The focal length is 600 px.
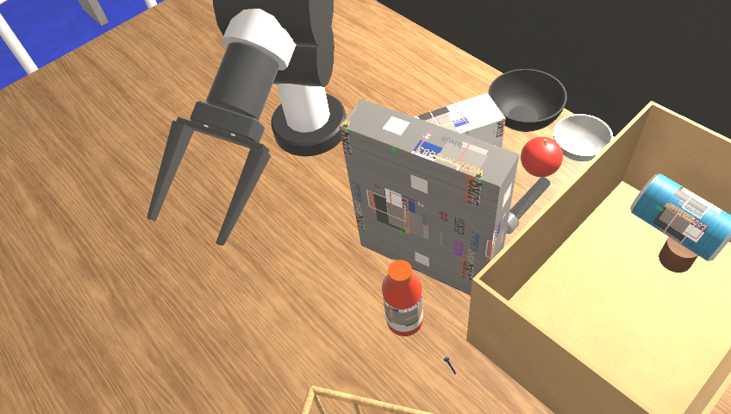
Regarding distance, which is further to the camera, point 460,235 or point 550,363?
point 460,235

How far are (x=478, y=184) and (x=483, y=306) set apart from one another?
6.07 inches

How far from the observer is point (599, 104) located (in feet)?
4.755

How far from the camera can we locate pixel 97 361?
0.857 metres

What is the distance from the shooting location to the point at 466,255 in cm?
78.5

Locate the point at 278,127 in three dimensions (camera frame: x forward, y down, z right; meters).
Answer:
(1.054, -0.140, -0.154)

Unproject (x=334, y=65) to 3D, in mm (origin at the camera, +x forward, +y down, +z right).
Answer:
(1191, -282, -61)

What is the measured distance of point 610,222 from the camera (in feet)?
2.988

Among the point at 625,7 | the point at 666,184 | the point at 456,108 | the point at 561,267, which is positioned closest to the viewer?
the point at 666,184

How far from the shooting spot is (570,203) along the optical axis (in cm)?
79.7

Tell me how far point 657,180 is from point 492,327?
1.025ft

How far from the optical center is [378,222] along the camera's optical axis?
2.770 feet

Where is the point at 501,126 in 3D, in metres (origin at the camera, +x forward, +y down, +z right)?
(0.963, -0.130, 0.218)

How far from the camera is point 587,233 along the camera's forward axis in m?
0.903

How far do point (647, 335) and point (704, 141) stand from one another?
0.269 m

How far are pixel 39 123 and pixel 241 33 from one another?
0.725 m

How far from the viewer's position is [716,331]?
31.28 inches

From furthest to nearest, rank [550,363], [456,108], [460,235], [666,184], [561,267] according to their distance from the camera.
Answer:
[456,108], [561,267], [666,184], [460,235], [550,363]

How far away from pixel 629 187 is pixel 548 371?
1.293ft

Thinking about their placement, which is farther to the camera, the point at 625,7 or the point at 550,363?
the point at 625,7

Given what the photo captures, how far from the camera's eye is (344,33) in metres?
1.248

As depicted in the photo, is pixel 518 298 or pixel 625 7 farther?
pixel 625 7

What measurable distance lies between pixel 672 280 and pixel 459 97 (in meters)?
0.477
